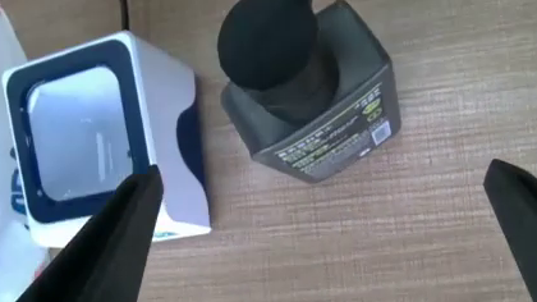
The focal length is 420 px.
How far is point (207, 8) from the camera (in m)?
0.297
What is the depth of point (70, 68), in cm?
23.5
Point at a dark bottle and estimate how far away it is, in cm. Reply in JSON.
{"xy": [308, 95], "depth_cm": 13.9}
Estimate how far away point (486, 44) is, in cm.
23.8
